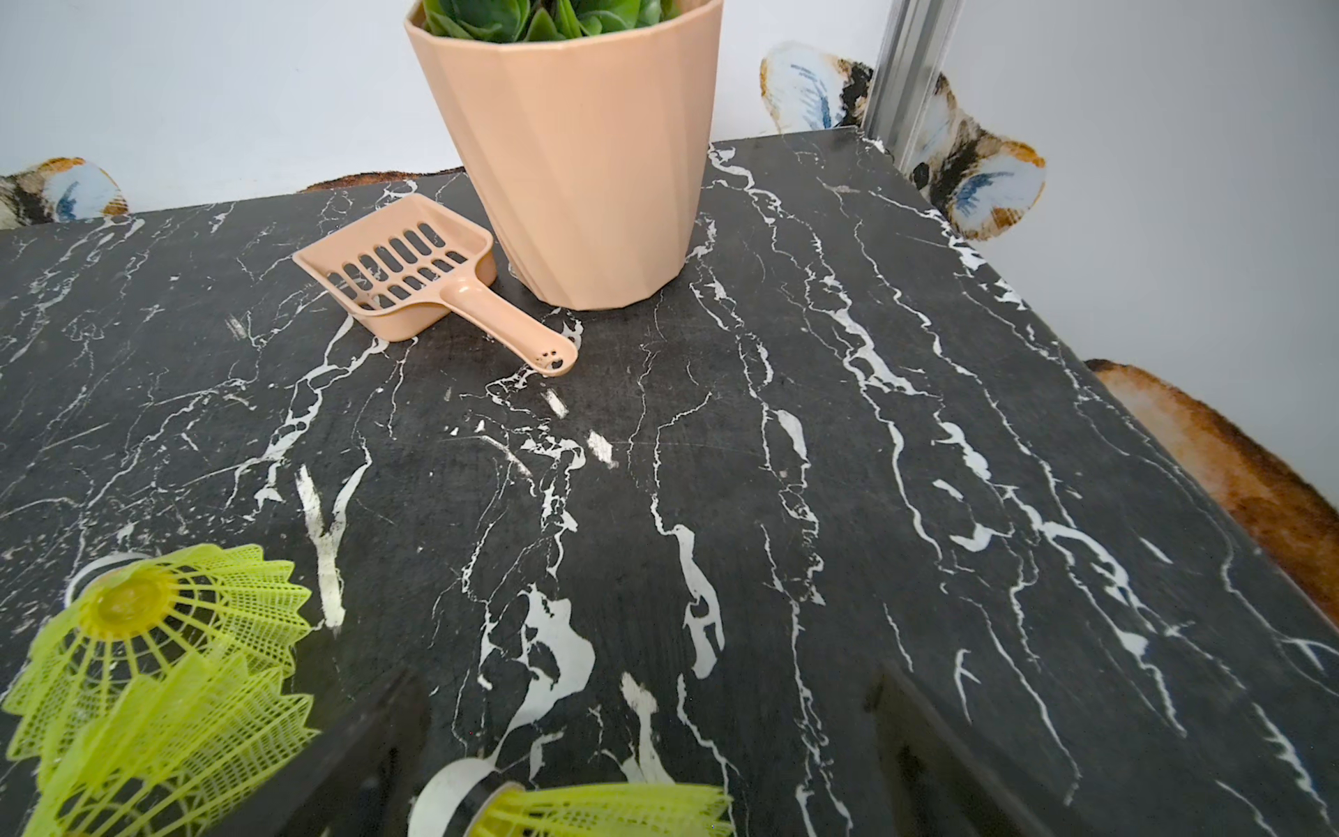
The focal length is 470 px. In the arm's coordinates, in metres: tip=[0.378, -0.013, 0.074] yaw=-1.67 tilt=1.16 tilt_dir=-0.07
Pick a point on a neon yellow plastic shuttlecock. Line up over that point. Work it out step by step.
Neon yellow plastic shuttlecock: pixel (471, 803)
Going straight down, the gripper lands at: (663, 745)
Error right in the picture ≈ -0.049 m
Error up in the picture ≈ -0.016 m
Picture right, in the arm's axes = (cos(yaw), sin(yaw)) = (cos(-1.67), sin(-1.67)) = (-0.099, -0.995)
Picture up, in the arm's axes = (-sin(yaw), cos(yaw)) = (0.995, -0.099)
Move = error right × picture right + error up × picture up = -0.049 × (-0.099, -0.995) + (-0.016) × (0.995, -0.099) = (-0.011, 0.050) m
Goal = tip + move = (0.378, -0.013) + (-0.011, 0.050) = (0.367, 0.037) m
Length of the move = √((-0.011)² + 0.050²) = 0.051 m
Lined up to begin with (within 0.02 m)? 0.051 ≥ 0.02, so no
